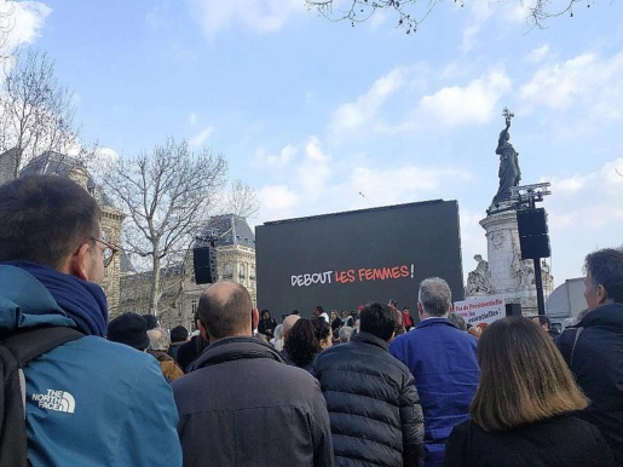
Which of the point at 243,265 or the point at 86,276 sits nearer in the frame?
the point at 86,276

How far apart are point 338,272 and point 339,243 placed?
1.11 metres

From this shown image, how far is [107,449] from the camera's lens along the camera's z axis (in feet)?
3.82

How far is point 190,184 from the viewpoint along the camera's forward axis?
96.0 feet

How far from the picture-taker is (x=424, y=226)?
2006cm

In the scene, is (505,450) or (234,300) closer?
(505,450)

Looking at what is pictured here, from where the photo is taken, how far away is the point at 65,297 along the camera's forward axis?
1318mm

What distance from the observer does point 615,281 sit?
2964 millimetres

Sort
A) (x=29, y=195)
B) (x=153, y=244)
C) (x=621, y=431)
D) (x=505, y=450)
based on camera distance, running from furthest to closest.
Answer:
(x=153, y=244) → (x=621, y=431) → (x=505, y=450) → (x=29, y=195)

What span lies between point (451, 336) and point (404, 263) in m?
16.4

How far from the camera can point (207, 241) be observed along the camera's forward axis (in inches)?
727

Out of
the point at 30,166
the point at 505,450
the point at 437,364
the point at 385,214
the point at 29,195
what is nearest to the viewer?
the point at 29,195

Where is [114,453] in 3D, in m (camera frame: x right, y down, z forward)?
(-0.41, 0.46, 1.17)

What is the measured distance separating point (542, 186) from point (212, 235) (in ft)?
36.8

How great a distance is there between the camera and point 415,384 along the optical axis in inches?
151

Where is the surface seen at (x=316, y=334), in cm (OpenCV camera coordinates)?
(4, 84, 470)

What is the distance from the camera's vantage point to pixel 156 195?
95.6 feet

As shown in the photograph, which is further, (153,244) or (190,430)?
(153,244)

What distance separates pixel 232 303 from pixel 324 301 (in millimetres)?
19040

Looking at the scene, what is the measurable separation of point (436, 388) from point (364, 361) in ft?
2.37

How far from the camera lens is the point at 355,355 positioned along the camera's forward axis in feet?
11.6

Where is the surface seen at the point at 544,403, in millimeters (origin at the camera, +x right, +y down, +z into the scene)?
(846, 616, 2036)

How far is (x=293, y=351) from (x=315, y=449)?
2.07 metres
